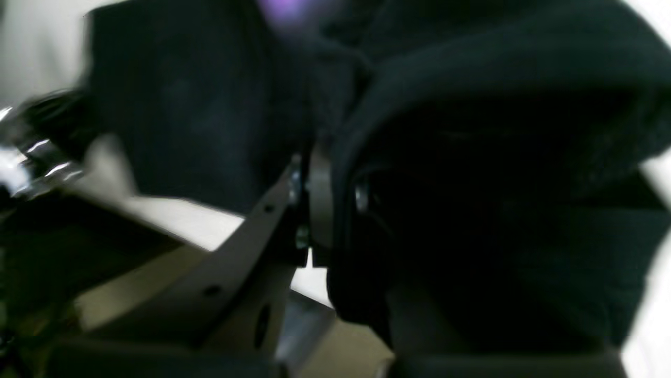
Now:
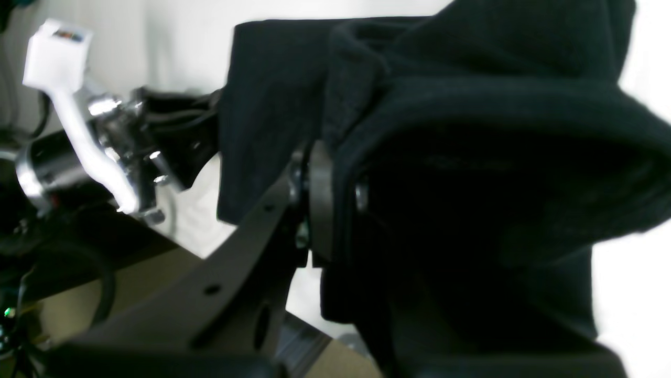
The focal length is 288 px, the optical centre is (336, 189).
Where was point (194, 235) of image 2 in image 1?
[170, 224]
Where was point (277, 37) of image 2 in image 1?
out of view
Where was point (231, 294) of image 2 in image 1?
on the gripper
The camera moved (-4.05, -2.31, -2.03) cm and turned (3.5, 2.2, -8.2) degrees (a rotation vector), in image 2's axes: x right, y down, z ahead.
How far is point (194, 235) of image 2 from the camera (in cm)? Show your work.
In image 1: (170, 224)
Lens distortion: small
With the camera's turn undone = (170, 224) rotated by (-3.5, -2.2, 8.2) degrees = (149, 217)
Parallax in x = 149 − 194 = -45 px
Pixels from centre = 149 − 336 = -187 px
Depth = (focal length × move right − pixels from centre × move ahead) ÷ parallax = (288 × (-4.05) − (-187) × (-2.03)) ÷ (-45) = (-1166.4 − 379.61) ÷ (-45) = -1546.01 ÷ (-45) = 34.4 cm
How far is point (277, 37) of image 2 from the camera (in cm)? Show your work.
In image 1: out of view, so can't triangulate
Depth ≈ 20.9 cm
